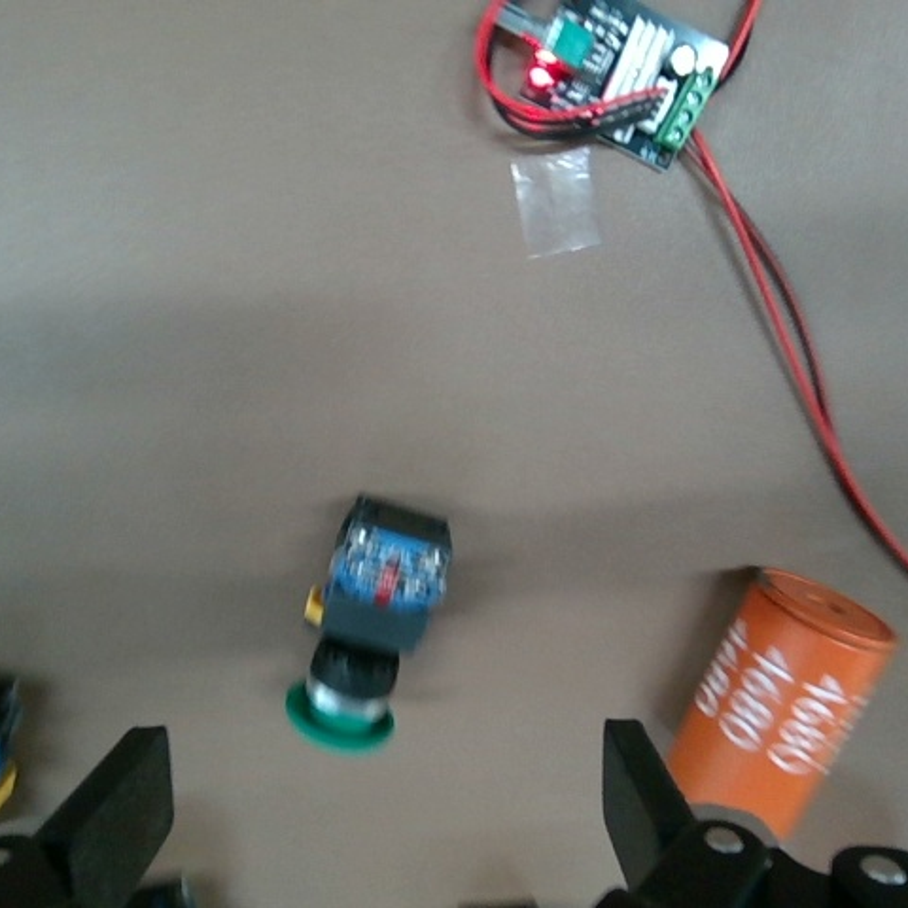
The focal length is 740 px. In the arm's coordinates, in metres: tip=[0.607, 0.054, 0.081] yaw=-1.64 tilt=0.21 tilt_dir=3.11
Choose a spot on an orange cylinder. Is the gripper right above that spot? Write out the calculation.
Orange cylinder: pixel (803, 653)
Where the gripper would land: (401, 598)
Gap right in the picture ≈ 0.125 m
Gap up in the picture ≈ -0.019 m
Picture right, in the arm's axes = (cos(yaw), sin(yaw)) = (cos(-1.64), sin(-1.64)) = (-0.069, -0.998)
Picture up, in the arm's axes = (-sin(yaw), cos(yaw)) = (0.998, -0.069)
Move = gap right * picture right + gap up * picture up = 0.125 * (-0.069, -0.998) + (-0.019) * (0.998, -0.069) = (-0.028, -0.123) m
New position = tip + move = (0.607, 0.054) + (-0.028, -0.123) = (0.579, -0.069) m
Distance to move = sqrt((-0.028)^2 + (-0.123)^2) = 0.126 m
Lined up (within 0.02 m)? 0.126 >= 0.02, so no
